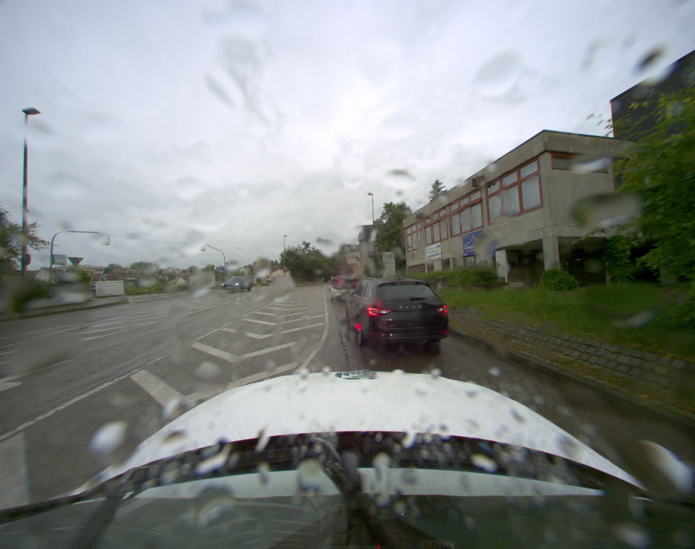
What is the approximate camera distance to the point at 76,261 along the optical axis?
20413 mm

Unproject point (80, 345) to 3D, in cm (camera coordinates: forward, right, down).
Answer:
(633, -663, 174)

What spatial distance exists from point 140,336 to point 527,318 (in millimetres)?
9676

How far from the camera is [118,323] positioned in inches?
381

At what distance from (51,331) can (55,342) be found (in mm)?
2299

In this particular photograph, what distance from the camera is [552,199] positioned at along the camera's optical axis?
39.2ft

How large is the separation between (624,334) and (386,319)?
3.34 m

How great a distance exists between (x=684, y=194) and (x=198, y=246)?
41932 millimetres

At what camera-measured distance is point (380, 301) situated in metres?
4.60

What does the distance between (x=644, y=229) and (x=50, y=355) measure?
10.6 meters

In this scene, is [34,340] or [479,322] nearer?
[479,322]

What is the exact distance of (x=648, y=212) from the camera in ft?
12.3

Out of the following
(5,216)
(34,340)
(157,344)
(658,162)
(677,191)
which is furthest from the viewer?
(5,216)

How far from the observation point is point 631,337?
352 cm

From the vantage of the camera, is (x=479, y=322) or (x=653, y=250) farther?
(x=479, y=322)

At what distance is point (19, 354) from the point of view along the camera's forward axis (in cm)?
565

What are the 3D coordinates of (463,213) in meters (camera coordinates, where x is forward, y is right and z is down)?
(18.23, 7.78, -4.12)

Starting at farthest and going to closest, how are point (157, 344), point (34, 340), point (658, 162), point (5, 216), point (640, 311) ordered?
point (5, 216), point (34, 340), point (157, 344), point (640, 311), point (658, 162)

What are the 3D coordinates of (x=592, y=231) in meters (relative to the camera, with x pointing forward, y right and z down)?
(3.59, 3.32, -0.56)

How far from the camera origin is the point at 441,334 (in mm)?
4384

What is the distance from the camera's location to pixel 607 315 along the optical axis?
4.31 m

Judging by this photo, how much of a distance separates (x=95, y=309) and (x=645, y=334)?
20.6 m

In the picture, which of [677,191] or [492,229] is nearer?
[677,191]
